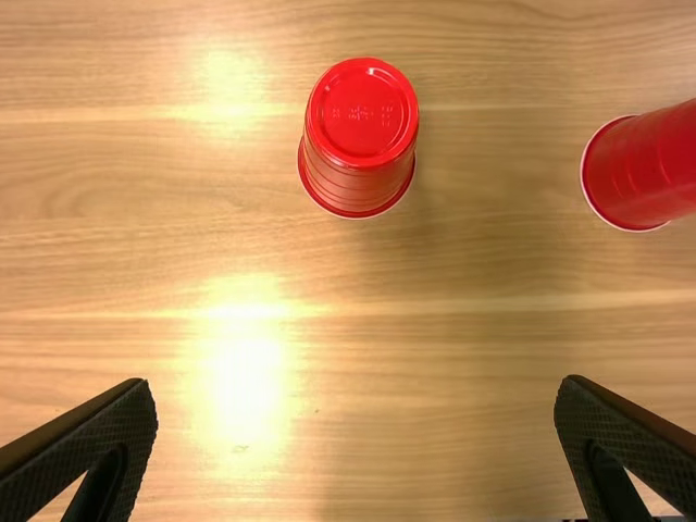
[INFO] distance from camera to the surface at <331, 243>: 34.3 cm
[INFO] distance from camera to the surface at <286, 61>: 34.1 cm
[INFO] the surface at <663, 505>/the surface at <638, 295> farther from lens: the surface at <638, 295>
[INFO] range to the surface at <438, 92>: 34.5 cm
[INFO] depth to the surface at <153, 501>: 34.0 cm
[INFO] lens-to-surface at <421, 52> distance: 34.4 cm
